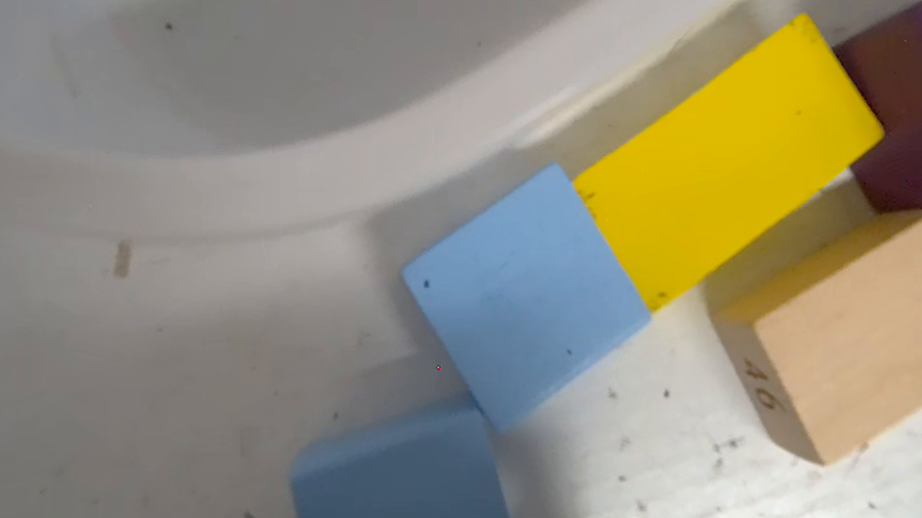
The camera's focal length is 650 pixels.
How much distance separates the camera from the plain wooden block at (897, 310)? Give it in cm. 10.5 centimeters
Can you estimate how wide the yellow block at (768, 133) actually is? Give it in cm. 2.4 centimeters
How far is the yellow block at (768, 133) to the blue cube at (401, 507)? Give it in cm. 8.1 centimeters
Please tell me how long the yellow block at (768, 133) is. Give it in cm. 4.8 centimeters
